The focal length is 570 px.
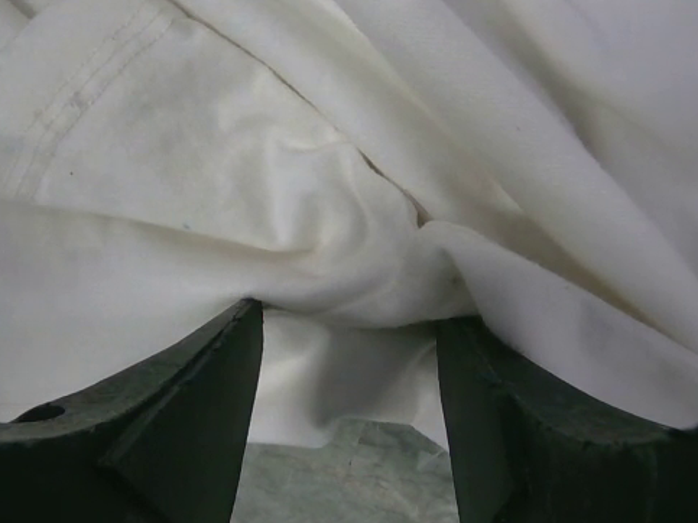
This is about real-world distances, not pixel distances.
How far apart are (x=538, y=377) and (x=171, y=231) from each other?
0.10 metres

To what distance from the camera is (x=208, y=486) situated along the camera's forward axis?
0.337 feet

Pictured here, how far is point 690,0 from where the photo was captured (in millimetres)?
104

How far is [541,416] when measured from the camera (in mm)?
73

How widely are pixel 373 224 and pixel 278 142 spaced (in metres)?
0.03

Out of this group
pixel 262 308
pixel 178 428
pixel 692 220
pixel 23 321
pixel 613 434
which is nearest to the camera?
pixel 613 434

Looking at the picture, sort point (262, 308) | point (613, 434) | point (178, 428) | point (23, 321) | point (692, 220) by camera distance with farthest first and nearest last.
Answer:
point (23, 321) > point (262, 308) > point (692, 220) > point (178, 428) > point (613, 434)

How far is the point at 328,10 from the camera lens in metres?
0.12

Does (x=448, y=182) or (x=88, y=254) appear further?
(x=88, y=254)

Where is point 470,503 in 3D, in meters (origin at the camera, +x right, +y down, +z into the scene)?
(0.022, 0.043, 0.102)

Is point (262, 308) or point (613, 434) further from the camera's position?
point (262, 308)

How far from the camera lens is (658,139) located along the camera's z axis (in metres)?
0.12

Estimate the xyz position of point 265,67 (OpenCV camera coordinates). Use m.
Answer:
(-0.020, -0.046, 0.132)

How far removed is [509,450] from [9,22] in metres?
0.16

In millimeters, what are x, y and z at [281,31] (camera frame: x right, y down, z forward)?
(-15, -52, 126)

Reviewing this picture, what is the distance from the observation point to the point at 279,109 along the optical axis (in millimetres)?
134

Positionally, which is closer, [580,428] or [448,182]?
[580,428]

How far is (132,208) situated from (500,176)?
3.58 inches

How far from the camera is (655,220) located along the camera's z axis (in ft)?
0.40

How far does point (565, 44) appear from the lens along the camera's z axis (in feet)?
0.37

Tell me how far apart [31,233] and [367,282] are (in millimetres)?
105

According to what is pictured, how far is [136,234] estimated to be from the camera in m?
0.15

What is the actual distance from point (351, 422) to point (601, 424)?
0.385 ft
